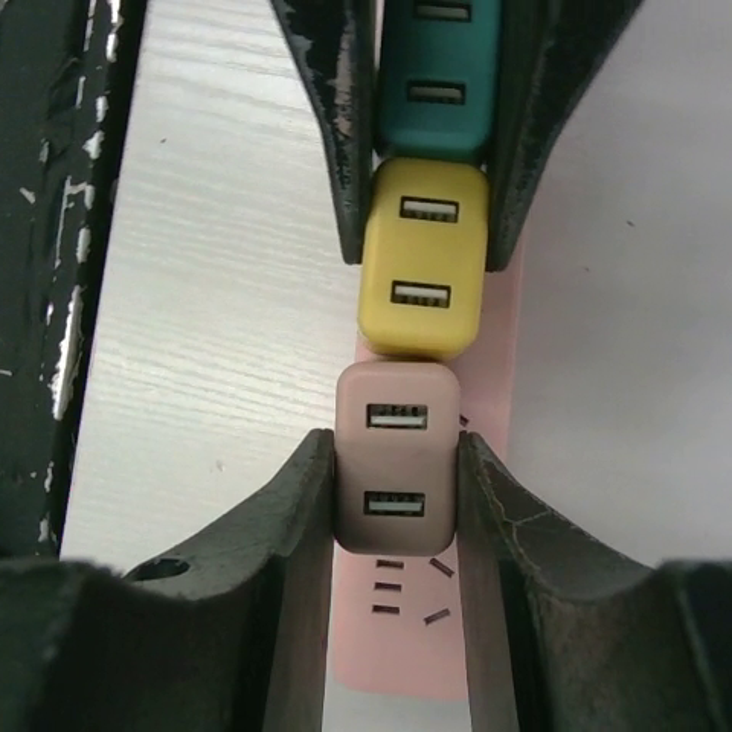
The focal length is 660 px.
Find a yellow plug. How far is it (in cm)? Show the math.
Location: (426, 227)
Edges: (415, 356), (432, 161)
Apparent span = √((432 − 415)² + (356 − 161)²) = 196 px
Physical span ≈ 4.1 cm
Depth = focal length × physical span / apparent span = 660 × 4.1 / 196 = 13.8 cm
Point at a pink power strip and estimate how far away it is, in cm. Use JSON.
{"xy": [398, 626], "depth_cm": 18.7}
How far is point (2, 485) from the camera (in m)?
0.235
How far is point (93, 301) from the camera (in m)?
0.230
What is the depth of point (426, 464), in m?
0.133
